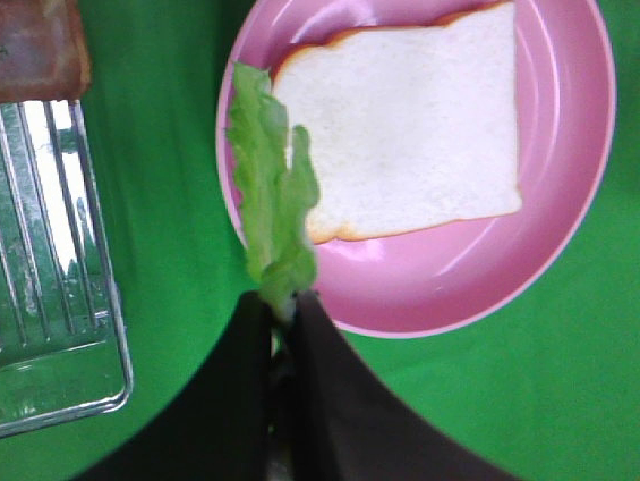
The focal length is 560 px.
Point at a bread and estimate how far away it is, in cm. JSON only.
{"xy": [407, 109], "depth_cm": 26.3}
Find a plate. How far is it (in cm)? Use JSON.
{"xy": [432, 281], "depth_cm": 30.9}
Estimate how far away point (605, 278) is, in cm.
35.8
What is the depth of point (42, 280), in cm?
26.9
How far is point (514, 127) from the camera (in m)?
0.281
